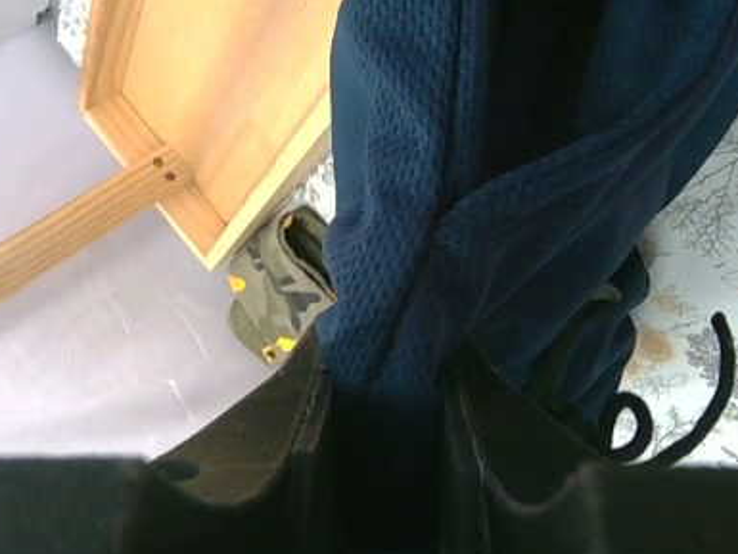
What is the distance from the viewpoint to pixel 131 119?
2.740 feet

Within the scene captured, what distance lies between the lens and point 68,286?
34.53 inches

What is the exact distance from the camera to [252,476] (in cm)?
7.2

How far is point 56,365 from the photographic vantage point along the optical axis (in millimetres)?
852

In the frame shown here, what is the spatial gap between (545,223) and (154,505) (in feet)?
0.333

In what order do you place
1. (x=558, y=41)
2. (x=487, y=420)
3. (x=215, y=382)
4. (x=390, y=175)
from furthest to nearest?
(x=215, y=382) > (x=558, y=41) > (x=390, y=175) > (x=487, y=420)

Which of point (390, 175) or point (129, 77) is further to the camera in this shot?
point (129, 77)

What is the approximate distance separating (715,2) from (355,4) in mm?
63

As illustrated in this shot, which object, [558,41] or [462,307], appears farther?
[558,41]

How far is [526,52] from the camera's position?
0.136 meters

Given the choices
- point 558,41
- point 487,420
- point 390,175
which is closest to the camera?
point 487,420

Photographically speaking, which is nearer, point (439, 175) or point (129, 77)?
point (439, 175)

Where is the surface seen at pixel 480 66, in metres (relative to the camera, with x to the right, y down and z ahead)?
(0.017, -0.032, 0.111)

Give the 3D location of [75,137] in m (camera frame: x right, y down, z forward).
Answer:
(-0.360, -0.173, 0.929)

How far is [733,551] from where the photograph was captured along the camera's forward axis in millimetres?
32

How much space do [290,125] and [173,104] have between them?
0.649 ft

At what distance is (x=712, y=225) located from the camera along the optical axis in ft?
1.305

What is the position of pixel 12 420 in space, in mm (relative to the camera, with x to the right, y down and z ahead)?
(-379, 152, 822)

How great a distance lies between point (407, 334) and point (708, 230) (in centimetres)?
34.4

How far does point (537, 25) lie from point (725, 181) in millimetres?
280

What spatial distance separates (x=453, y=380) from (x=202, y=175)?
751mm

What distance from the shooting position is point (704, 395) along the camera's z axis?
48.2 centimetres

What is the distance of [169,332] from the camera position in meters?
0.910
